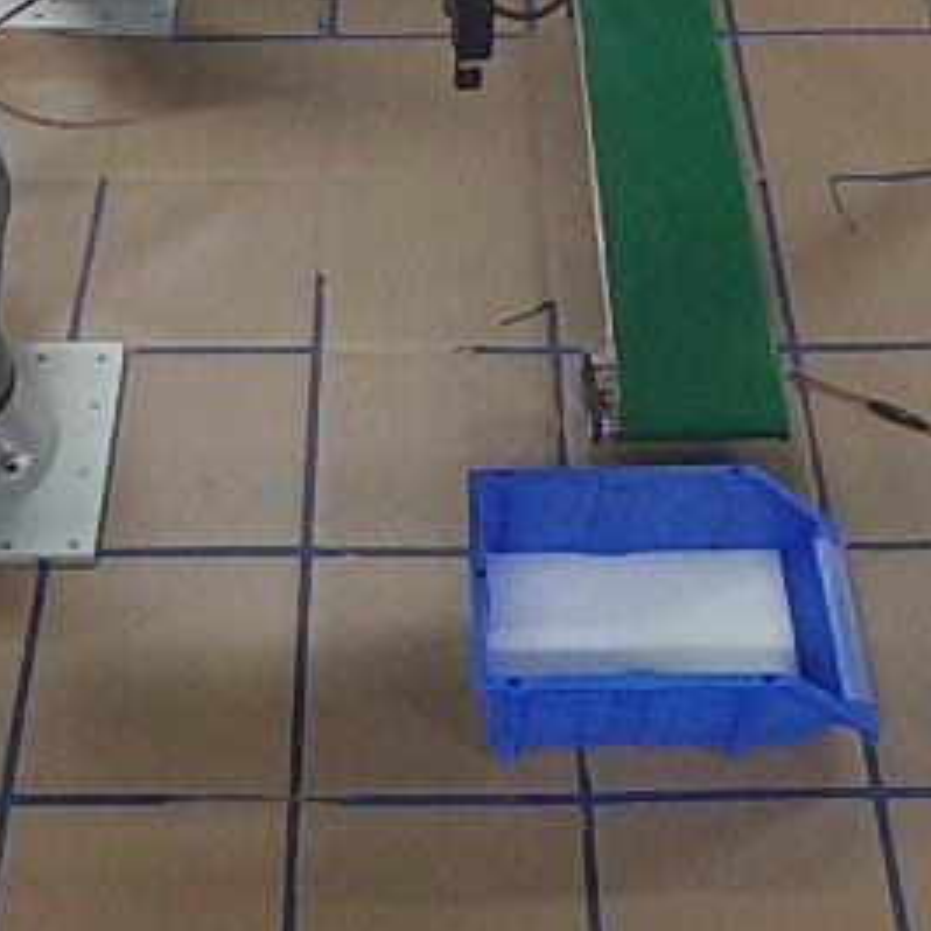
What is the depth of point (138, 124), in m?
1.462
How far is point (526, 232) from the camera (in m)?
1.372
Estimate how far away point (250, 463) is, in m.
1.230
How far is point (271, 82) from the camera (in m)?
1.497
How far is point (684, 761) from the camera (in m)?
1.077
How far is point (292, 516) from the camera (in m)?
1.199
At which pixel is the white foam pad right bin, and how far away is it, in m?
(544, 610), 1.112 m
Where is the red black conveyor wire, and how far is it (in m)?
(887, 411), 1.255 m
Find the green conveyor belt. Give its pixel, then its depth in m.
(691, 341), 1.213 m
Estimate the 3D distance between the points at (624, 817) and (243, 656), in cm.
35.4
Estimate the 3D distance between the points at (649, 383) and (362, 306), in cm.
31.9
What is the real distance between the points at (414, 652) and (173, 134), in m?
0.715
